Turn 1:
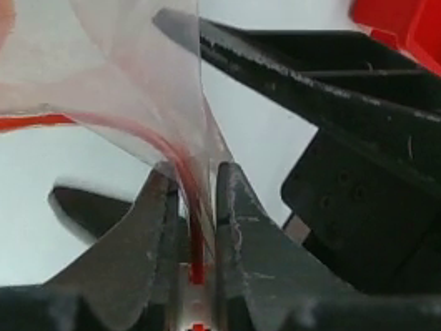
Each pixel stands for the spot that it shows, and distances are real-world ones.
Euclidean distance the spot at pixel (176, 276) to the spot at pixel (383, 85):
12.7 cm
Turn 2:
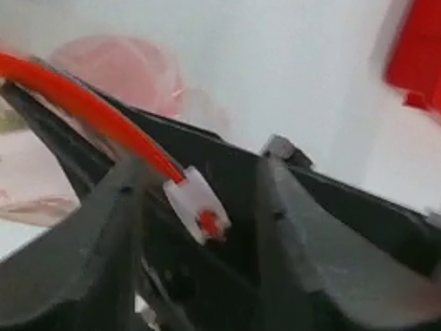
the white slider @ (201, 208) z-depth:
18.2 cm
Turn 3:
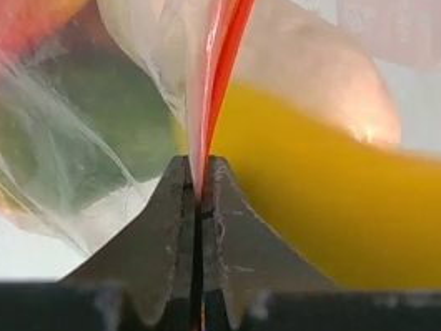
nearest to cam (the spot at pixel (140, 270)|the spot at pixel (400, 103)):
the spot at pixel (140, 270)
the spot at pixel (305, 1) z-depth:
34.7 cm
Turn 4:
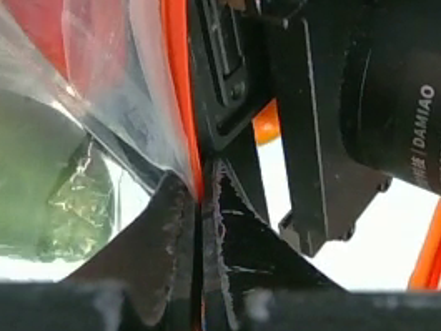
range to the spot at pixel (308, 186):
15.1 cm
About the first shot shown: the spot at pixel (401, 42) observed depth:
63.8 cm
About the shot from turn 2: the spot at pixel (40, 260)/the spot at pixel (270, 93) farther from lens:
the spot at pixel (270, 93)
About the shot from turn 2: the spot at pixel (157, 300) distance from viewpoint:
19.1 cm
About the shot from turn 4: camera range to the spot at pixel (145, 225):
10.4 cm
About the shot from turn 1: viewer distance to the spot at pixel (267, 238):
10.0 cm
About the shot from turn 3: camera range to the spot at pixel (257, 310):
3.9 cm
